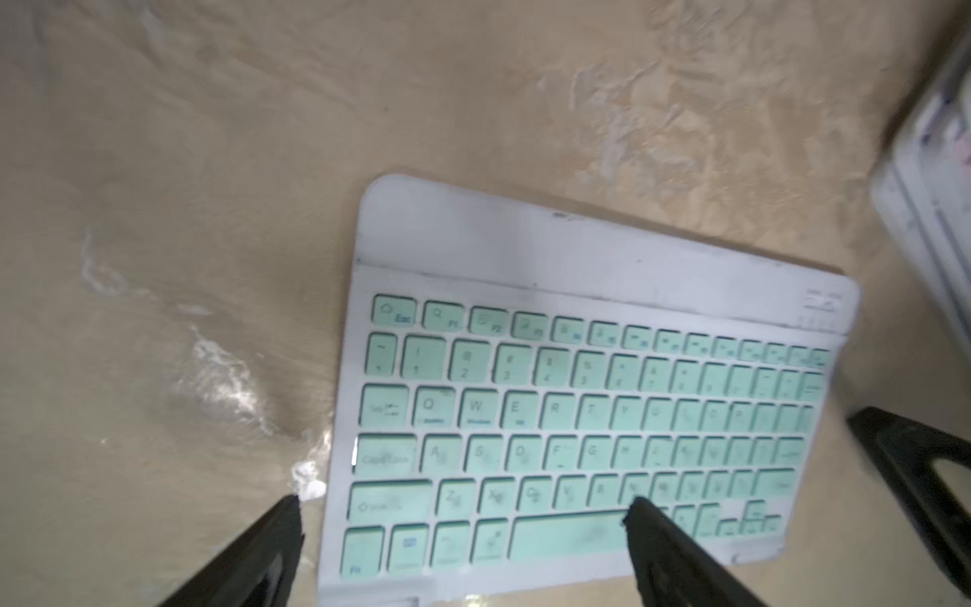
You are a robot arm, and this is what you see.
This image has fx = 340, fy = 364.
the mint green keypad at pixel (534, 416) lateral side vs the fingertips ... right
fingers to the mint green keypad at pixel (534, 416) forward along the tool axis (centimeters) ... 3.8
